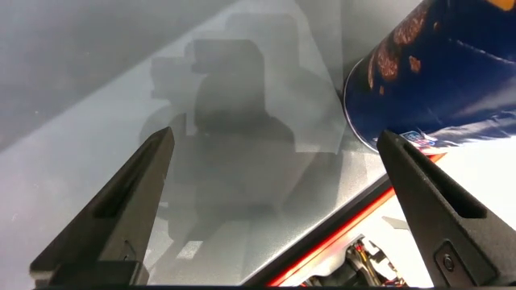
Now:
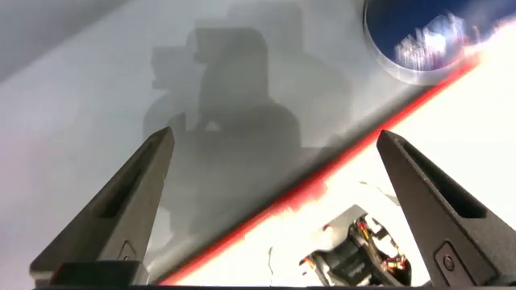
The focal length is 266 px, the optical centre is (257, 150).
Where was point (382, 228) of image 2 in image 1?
[380, 250]
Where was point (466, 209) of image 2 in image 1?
on the gripper
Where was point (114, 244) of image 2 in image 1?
on the gripper
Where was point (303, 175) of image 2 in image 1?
[294, 251]
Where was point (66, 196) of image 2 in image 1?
hidden
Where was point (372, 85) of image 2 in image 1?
[363, 157]
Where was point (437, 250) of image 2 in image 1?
on the gripper
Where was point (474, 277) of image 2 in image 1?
on the gripper
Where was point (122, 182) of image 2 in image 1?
on the gripper
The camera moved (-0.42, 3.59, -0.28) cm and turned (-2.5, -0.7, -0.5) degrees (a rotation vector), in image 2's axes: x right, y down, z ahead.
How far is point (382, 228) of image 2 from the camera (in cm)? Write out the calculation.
Match in image 1: (380, 250)
Lens distortion: small
With the camera's turn undone = (380, 250) rotated by (2.5, 0.7, 0.5) degrees = (381, 239)
Shift in y = 239 − 228 = 11 px
Pixels from centre = 239 − 150 = 89 px
Depth = (focal length × move down − pixels from centre × move ahead) ÷ shift = (266 × 3.59 − 89 × (-0.28)) ÷ 11 = (954.94 − (-24.92)) ÷ 11 = 979.86 ÷ 11 = 89.1 cm
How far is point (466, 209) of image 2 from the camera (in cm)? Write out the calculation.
Match in image 1: it moves with the camera, so can't triangulate
Depth by eye ≈ 8.4 cm
